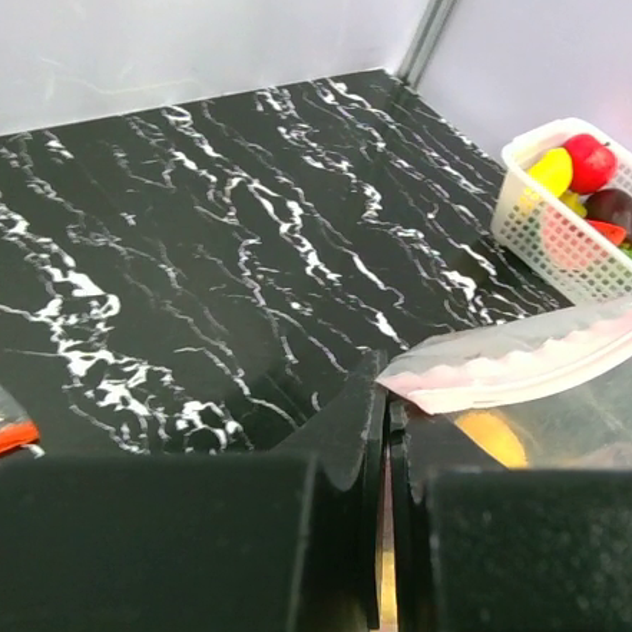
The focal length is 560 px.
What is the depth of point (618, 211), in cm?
71.0
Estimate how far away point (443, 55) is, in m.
0.875
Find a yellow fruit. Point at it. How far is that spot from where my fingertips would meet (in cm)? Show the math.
Where the fingertips would meet: at (389, 373), depth: about 14.9 cm
Yellow fruit: at (552, 172), depth: about 66.1 cm
Ahead = object depth - fingertip depth = 66.1 - 14.9 = 51.2 cm
Right of the fingertips: about 18.7 cm
Down from the fingertips: about -17.1 cm
Total distance = sqrt(ahead^2 + right^2 + down^2) = sqrt(51.2^2 + 18.7^2 + (-17.1)^2) = 57.1 cm
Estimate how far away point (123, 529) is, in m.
0.032
